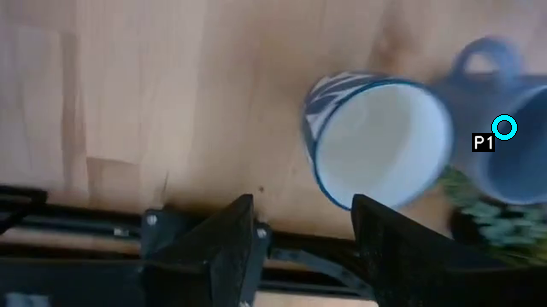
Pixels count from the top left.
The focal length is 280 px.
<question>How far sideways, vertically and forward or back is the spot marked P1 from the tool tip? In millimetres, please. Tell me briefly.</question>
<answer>Looks like 146 millimetres right, 10 millimetres up and 86 millimetres forward.</answer>
